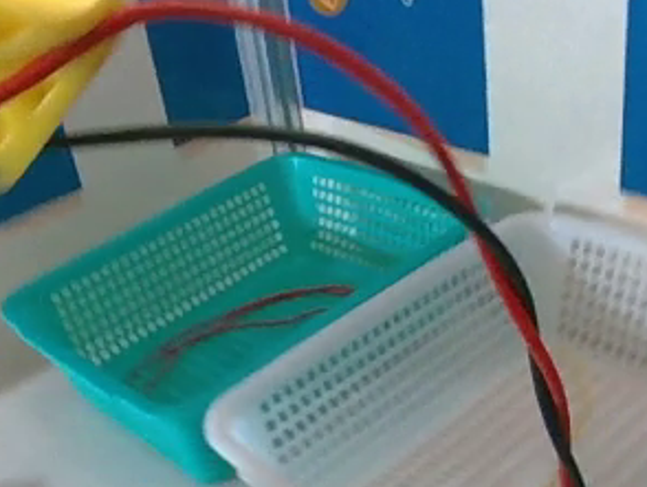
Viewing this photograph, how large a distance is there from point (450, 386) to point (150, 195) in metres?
0.39

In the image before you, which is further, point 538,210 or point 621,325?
point 538,210

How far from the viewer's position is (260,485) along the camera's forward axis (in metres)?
0.48

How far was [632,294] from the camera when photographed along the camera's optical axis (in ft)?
2.16

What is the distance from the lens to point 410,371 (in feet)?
2.10

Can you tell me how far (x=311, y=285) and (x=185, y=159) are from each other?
0.19 metres

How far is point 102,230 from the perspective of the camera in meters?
0.86

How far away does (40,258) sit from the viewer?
2.686 feet

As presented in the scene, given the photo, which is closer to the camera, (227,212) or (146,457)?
(146,457)

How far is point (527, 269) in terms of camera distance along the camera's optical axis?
70.2 centimetres

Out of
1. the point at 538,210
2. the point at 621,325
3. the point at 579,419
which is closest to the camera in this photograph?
the point at 579,419

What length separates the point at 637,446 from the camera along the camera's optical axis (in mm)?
600

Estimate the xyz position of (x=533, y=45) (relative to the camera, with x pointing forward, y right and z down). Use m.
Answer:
(0.678, 0.157, -0.148)

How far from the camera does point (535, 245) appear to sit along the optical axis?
695 mm

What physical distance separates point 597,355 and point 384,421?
18.4 centimetres

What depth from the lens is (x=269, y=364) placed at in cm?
56.4

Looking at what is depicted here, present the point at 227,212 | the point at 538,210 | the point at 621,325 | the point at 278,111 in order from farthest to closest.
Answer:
1. the point at 278,111
2. the point at 227,212
3. the point at 538,210
4. the point at 621,325

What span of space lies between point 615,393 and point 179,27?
1.698ft

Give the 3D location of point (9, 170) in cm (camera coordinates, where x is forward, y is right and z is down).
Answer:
(14.9, -5.5, -1.3)

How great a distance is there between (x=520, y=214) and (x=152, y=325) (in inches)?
13.50

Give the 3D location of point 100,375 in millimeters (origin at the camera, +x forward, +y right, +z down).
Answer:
(597, -158, 93)

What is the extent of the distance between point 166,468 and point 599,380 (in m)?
0.34

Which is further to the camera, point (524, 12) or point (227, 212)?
point (227, 212)
